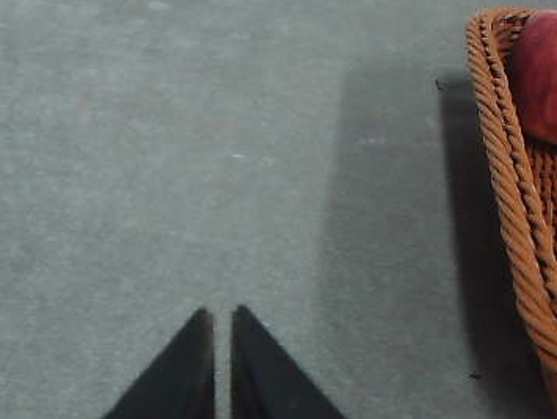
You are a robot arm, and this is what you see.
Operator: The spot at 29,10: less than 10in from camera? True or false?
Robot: false
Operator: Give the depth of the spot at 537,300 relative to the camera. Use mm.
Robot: 228
